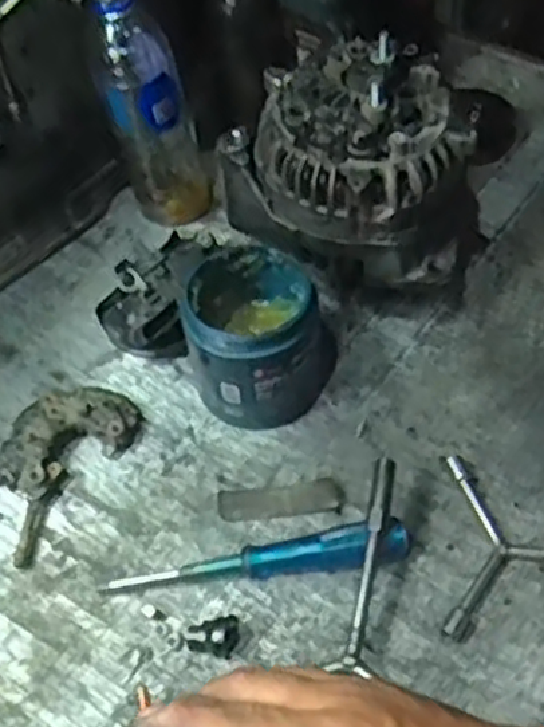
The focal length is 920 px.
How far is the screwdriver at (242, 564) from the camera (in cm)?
59.7
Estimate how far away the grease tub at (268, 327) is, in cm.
66.0
